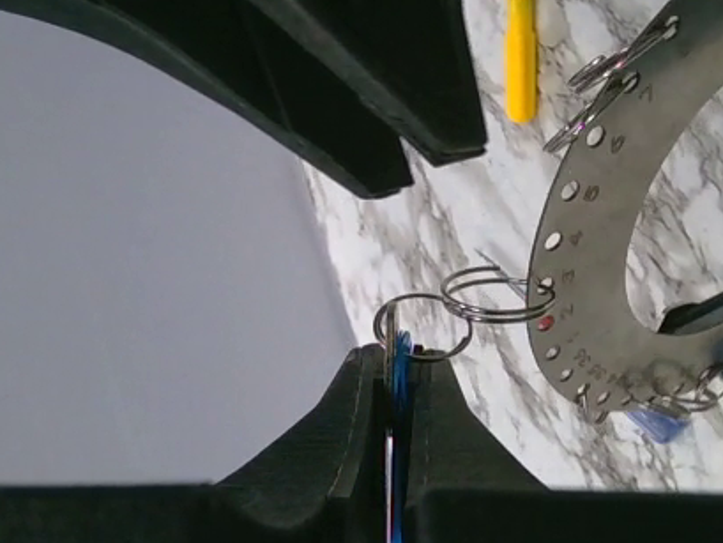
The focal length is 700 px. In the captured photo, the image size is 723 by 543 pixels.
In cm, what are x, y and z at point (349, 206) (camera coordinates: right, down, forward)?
(-1.1, -6.4, 68.9)

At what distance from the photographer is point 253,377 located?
0.704 metres

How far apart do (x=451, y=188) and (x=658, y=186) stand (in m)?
0.192

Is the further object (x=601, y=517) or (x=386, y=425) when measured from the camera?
(x=386, y=425)

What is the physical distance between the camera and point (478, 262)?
1.753ft

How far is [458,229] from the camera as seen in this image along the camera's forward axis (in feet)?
1.787

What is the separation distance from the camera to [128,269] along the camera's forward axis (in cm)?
67.6

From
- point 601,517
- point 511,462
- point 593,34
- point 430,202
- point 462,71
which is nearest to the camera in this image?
point 601,517

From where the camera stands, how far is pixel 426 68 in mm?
141

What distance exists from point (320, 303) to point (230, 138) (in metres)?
0.200

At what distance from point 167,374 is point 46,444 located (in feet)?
0.373

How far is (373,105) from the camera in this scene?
0.140 m

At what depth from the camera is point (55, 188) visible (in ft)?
2.180

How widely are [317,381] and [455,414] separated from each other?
642mm

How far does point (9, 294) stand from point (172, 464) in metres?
0.204

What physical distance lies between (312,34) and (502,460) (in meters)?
0.088

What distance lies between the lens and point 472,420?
0.100 meters

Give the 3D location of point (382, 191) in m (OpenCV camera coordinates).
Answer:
(0.006, -0.020, 0.175)

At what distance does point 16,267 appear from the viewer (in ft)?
2.076

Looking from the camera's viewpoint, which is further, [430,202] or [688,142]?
[430,202]

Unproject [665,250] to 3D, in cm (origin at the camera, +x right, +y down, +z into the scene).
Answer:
(17.5, -1.2, 38.2)

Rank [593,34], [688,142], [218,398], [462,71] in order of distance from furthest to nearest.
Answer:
[218,398] → [593,34] → [688,142] → [462,71]

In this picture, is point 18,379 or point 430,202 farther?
point 18,379
